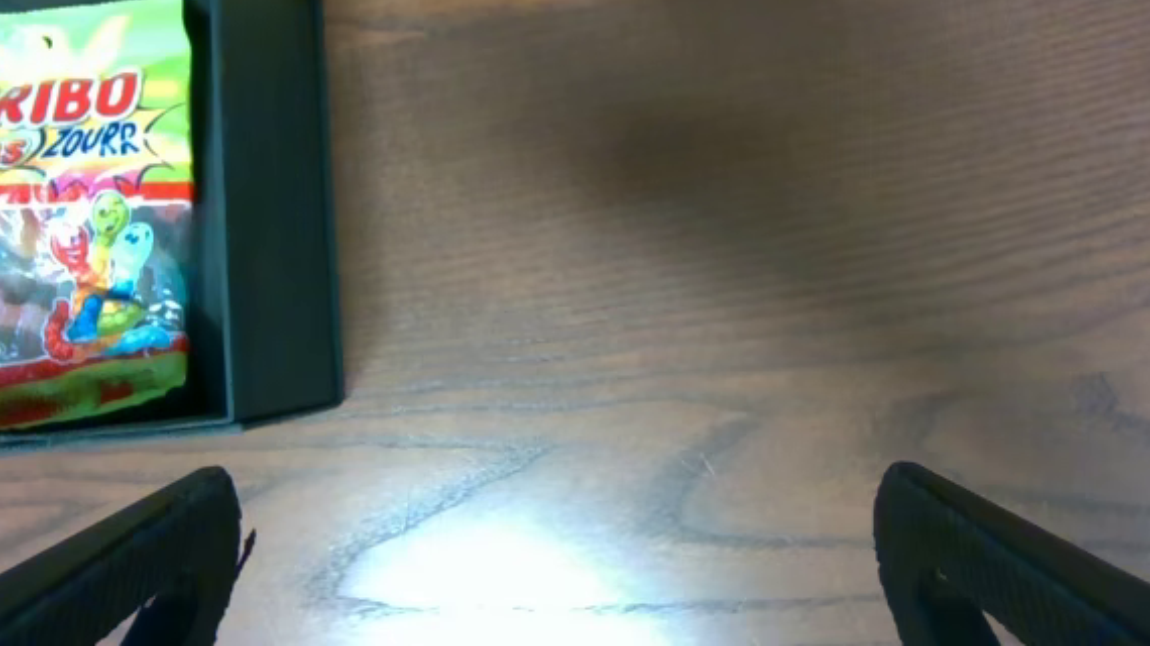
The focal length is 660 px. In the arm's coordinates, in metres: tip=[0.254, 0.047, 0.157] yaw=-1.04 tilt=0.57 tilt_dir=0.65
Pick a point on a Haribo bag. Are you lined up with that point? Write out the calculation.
Haribo bag: pixel (49, 89)
Going straight down, the gripper lands at: (580, 426)
Error right in the picture ≈ -0.225 m
Error up in the picture ≈ 0.138 m
Picture right, in the arm's axes = (cos(yaw), sin(yaw)) = (cos(-1.04), sin(-1.04)) = (0.506, -0.862)
Picture up, in the arm's axes = (-sin(yaw), cos(yaw)) = (0.862, 0.506)
Move = error right × picture right + error up × picture up = -0.225 × (0.506, -0.862) + 0.138 × (0.862, 0.506) = (0.005, 0.264) m
New position = tip + move = (0.254, 0.047) + (0.005, 0.264) = (0.259, 0.311) m
Distance to move = √(0.005² + 0.264²) = 0.264 m
Lined up (within 0.02 m)? 0.264 ≥ 0.02, so no
